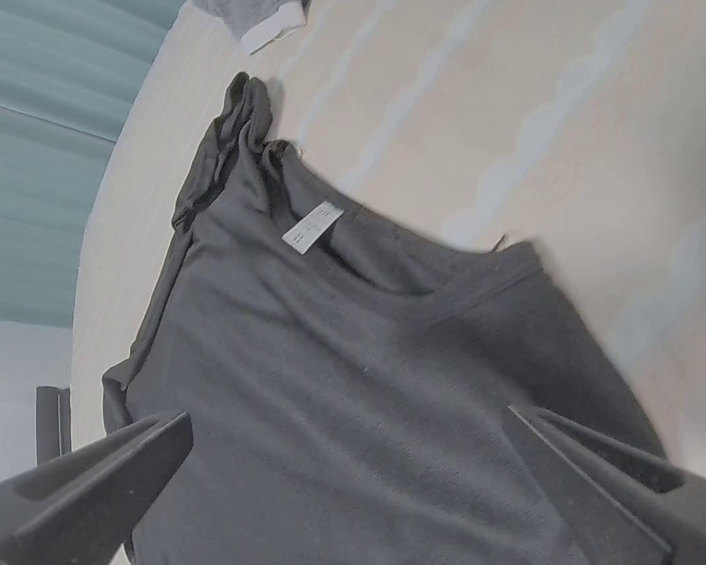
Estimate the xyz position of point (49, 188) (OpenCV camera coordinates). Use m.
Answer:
(-1.567, -0.445, 1.366)

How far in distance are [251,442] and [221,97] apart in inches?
14.30

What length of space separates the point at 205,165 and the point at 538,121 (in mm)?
267

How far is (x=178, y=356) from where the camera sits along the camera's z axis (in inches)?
12.40

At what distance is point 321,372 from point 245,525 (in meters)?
0.138

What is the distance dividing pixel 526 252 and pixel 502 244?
1.5cm

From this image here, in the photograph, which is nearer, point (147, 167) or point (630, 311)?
point (630, 311)

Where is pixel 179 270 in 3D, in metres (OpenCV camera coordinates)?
(-0.186, -0.010, 0.347)

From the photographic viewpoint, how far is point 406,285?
157 mm

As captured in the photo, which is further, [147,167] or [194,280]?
[147,167]

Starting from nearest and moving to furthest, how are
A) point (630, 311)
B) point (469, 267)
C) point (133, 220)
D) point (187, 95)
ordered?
point (630, 311)
point (469, 267)
point (187, 95)
point (133, 220)

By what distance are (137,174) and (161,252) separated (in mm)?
360

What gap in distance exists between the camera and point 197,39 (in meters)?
0.531

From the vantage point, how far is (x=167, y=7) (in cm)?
103.4

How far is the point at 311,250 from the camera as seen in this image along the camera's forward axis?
0.619 feet

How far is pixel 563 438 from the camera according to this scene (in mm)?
72

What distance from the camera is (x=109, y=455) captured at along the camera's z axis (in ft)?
0.210

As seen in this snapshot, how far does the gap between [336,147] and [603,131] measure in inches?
5.84

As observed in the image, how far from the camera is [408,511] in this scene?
0.135 meters

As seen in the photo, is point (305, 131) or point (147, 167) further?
point (147, 167)

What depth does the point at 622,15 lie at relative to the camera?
0.097 metres

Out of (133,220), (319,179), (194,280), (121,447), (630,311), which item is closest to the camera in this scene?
(121,447)

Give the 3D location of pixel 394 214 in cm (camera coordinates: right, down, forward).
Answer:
(2.1, -3.4, 17.1)
